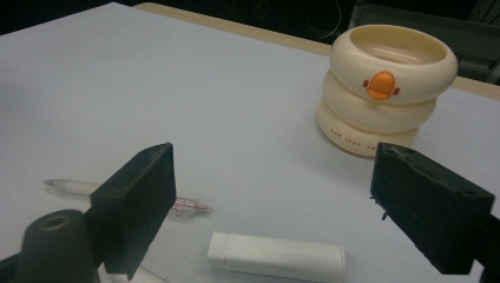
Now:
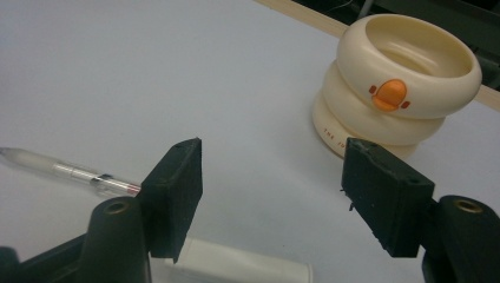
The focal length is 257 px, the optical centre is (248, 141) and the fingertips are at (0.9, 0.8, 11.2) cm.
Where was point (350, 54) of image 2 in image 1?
[341, 60]
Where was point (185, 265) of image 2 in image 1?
[227, 255]
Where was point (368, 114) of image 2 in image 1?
[367, 108]
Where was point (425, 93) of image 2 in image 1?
[410, 79]
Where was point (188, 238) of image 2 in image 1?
[223, 234]
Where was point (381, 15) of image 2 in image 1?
[362, 27]
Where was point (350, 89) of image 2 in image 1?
[347, 89]
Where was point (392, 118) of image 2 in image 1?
[389, 107]
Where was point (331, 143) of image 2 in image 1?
[339, 140]
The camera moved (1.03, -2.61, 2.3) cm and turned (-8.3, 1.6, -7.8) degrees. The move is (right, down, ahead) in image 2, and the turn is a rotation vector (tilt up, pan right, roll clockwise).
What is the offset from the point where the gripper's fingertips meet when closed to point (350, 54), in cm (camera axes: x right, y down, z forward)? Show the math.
Same point in image 1: (341, 60)
Lens distortion: small
With the camera's turn undone = (341, 60) rotated by (8.3, -1.6, 7.8) degrees = (351, 32)
Disparity in y = 32 − 54 = -22 px
Pixels from centre = 32 − 141 = -109 px
Depth = (focal length × move down − pixels from centre × move ahead) ÷ disparity = (257 × (-2.61) − (-109) × 2.3) ÷ (-22) = (-670.77 − (-250.7)) ÷ (-22) = -420.07 ÷ (-22) = 19.1 cm
Right of the camera = (x − centre x) × depth ÷ focal length = (350 − 248) × 19.1 ÷ 257 = 7.6 cm
Down from the camera = (y − centre y) × depth ÷ focal length = (54 − 141) × 19.1 ÷ 257 = -6.5 cm
Offset = (right, down, depth) − fingertips = (7.6, -6.5, 19.1) − (0.9, 0.8, 11.2) = (6.7, -7.3, 7.9) cm
Between the fingers? no
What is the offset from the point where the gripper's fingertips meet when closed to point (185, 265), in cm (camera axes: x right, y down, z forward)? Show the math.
Same point in image 1: (227, 255)
Lens distortion: small
With the camera's turn undone = (227, 255) rotated by (8.3, -1.6, 7.8) degrees = (209, 209)
Disparity in y = 209 − 265 = -56 px
Pixels from centre = 209 − 141 = 68 px
Depth = (focal length × move down − pixels from centre × move ahead) ÷ disparity = (257 × (-2.61) − 68 × 2.3) ÷ (-56) = (-670.77 − 156.4) ÷ (-56) = -827.17 ÷ (-56) = 14.8 cm
Right of the camera = (x − centre x) × depth ÷ focal length = (185 − 248) × 14.8 ÷ 257 = -3.6 cm
Down from the camera = (y − centre y) × depth ÷ focal length = (265 − 141) × 14.8 ÷ 257 = 7.1 cm
Offset = (right, down, depth) − fingertips = (-3.6, 7.1, 14.8) − (0.9, 0.8, 11.2) = (-4.5, 6.3, 3.6) cm
Between the fingers? no
